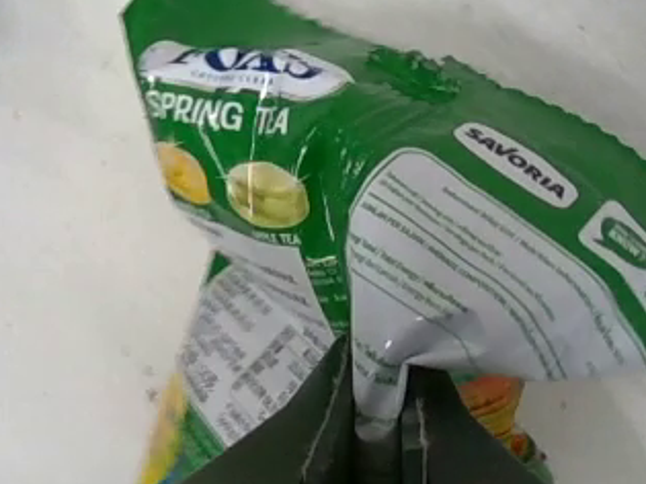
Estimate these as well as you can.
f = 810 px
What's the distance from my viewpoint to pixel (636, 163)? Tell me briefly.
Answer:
0.148 metres or so.
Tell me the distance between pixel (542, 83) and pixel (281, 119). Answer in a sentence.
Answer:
The distance is about 0.061 metres.
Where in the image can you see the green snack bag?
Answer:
(441, 220)
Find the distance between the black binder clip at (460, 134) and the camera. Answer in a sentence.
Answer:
No black binder clip in view, so I can't say.
